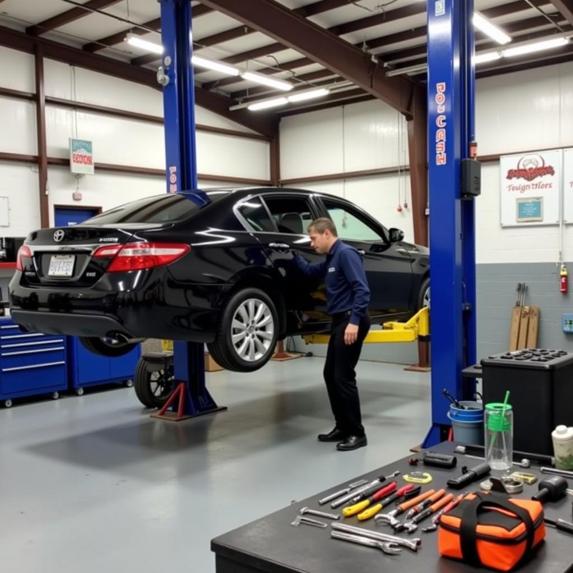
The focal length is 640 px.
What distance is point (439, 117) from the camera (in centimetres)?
388

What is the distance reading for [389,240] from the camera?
5348 mm

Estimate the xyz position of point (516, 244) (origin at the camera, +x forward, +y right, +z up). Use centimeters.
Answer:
(835, 301, 55)

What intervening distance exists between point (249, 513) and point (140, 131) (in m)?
6.71

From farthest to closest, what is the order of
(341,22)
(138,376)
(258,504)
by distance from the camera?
(341,22) → (138,376) → (258,504)

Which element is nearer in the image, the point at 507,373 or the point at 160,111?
the point at 507,373

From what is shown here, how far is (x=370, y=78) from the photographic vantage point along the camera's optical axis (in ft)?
26.8

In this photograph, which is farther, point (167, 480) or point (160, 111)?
point (160, 111)

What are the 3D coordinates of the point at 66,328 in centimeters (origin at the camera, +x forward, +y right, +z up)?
(365, -126, -24)

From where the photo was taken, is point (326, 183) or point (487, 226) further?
point (326, 183)

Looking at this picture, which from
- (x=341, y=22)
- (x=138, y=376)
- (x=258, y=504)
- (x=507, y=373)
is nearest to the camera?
(x=507, y=373)

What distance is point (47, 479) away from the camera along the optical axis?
161 inches

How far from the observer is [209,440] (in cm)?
498

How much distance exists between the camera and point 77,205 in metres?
8.15

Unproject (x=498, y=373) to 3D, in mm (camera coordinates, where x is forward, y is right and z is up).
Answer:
(2629, 875, -358)

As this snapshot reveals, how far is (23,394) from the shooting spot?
6.48 metres

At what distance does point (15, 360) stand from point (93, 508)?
11.0 ft

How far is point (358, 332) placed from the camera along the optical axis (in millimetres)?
4449

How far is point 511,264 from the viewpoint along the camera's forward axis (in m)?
8.38

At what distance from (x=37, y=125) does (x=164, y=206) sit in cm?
435

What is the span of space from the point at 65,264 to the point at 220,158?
21.6 ft

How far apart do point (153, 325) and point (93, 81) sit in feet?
19.4

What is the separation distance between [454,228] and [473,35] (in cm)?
128
